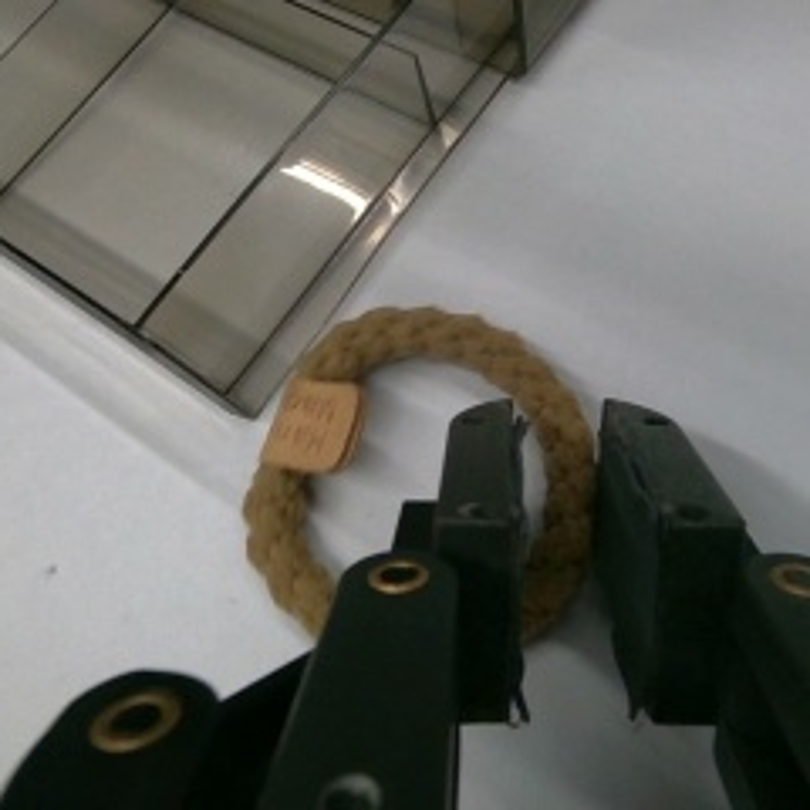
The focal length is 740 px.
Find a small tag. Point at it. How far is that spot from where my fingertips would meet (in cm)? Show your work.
Where the fingertips would meet: pixel (539, 448), depth ~ 11.2 cm
Small tag: pixel (312, 443), depth ~ 11.2 cm
Ahead = object depth - fingertip depth = 11.2 - 11.2 = 0.0 cm
Right of the fingertips ~ -3.5 cm
Down from the fingertips ~ -0.1 cm
Total distance = sqrt(ahead**2 + right**2 + down**2) = sqrt(0.0**2 + (-3.5)**2 + (-0.1)**2) = 3.5 cm
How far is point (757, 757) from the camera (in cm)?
6.4
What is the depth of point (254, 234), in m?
0.138
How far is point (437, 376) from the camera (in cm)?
10.8
